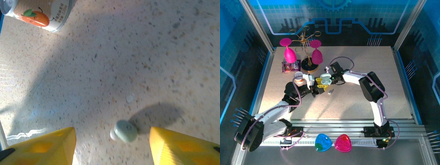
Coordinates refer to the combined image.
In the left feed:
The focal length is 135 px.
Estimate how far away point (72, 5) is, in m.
0.186
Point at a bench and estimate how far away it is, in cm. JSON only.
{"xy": [147, 51], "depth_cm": 11.7}
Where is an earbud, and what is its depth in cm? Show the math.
Location: (126, 130)
Edge pixels: (122, 140), (126, 120)
Size in pixels = √((126 - 122)² + (140 - 120)²) = 20 px
Physical size ≈ 1.7 cm
Distance from the camera = focal length · physical size / size in pixels = 135 · 1.7 / 20 = 11.5 cm
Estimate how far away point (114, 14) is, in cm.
14.1
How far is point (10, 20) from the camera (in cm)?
34.6
